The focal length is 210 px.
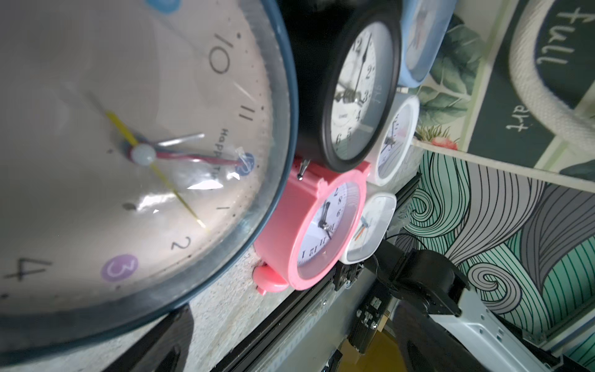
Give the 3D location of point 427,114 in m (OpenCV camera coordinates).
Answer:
(0.172, -0.091, 0.266)

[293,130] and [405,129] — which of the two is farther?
[405,129]

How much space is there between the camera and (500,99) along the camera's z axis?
205mm

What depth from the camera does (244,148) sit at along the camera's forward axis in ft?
0.296

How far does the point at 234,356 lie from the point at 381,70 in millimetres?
273

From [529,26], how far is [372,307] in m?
0.665

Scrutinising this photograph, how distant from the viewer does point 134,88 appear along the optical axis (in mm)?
59

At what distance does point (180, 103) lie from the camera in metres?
0.068

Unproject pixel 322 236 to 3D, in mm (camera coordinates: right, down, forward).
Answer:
(25, 39, 186)

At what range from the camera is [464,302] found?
11.96 inches

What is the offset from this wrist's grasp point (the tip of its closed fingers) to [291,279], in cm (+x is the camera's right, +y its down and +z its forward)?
(-0.2, 1.2, 5.9)

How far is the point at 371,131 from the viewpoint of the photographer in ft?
0.492

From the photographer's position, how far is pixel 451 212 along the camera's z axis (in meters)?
0.571

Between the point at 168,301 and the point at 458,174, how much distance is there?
658mm

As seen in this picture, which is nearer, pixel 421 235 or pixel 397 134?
pixel 397 134

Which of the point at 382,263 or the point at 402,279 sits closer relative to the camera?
the point at 402,279

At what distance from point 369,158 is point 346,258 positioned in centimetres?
11.4

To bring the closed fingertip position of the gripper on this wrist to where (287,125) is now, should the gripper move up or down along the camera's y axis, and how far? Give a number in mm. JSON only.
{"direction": "up", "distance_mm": 78}

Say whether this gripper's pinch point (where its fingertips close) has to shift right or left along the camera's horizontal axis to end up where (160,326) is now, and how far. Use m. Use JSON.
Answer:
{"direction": "left", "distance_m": 0.048}

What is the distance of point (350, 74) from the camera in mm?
111

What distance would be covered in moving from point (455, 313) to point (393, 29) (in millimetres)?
346

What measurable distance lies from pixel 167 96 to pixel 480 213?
700 mm

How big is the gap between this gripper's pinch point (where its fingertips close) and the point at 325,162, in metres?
0.071

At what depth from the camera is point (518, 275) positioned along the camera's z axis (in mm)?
520

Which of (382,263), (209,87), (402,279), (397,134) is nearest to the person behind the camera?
(209,87)

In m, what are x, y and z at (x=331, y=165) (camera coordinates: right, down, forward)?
(0.022, -0.013, 0.120)

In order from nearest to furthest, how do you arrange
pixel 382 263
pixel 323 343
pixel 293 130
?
pixel 293 130 < pixel 382 263 < pixel 323 343
